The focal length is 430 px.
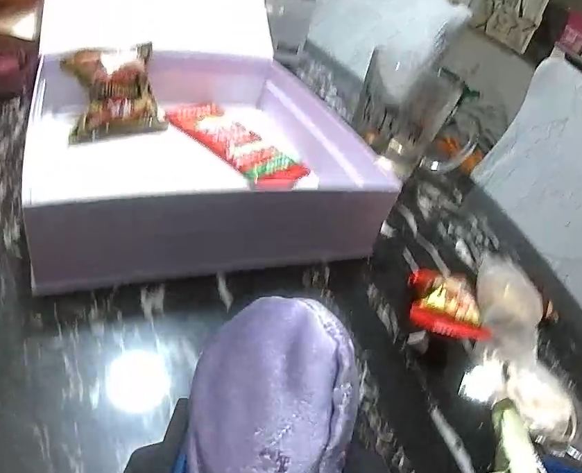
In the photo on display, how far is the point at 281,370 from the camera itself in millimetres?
83

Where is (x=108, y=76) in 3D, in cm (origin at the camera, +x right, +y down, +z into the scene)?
(-13.7, -13.0, 29.5)

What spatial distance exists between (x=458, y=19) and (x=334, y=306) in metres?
0.647

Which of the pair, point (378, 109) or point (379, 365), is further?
point (378, 109)

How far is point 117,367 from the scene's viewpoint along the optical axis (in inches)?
7.03

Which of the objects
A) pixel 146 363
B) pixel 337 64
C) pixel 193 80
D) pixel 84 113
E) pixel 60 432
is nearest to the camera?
pixel 60 432

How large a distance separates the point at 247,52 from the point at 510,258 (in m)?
0.319

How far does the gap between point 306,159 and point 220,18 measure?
0.569ft

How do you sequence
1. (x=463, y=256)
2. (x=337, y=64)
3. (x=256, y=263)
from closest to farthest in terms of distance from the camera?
(x=256, y=263) → (x=463, y=256) → (x=337, y=64)

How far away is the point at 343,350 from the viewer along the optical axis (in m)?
0.087

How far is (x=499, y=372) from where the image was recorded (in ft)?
0.771

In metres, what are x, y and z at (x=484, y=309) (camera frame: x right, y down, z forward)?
(0.123, 0.042, 0.247)

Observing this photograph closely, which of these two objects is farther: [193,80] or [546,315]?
[193,80]

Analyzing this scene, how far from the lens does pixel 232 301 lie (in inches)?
9.10

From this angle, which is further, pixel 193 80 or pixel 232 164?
pixel 193 80

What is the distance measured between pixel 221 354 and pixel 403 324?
0.619 feet

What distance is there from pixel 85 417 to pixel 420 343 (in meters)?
0.193

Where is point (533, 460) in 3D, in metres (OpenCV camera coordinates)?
(0.101, 0.085, 0.135)

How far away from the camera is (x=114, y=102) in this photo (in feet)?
0.995

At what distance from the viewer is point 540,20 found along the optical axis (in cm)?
211.6

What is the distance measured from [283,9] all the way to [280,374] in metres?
0.584

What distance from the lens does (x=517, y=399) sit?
8.67 inches

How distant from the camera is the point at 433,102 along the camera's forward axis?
340 mm
